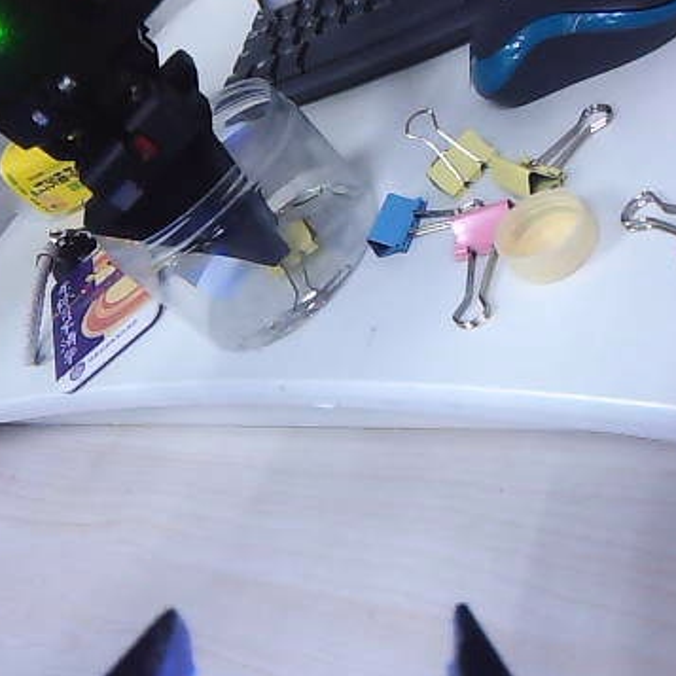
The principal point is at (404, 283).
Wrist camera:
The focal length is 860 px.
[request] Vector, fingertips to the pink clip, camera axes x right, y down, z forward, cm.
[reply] (3.5, -5.8, 21.5)
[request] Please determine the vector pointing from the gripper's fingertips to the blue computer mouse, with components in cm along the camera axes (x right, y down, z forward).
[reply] (7.2, -13.6, 22.8)
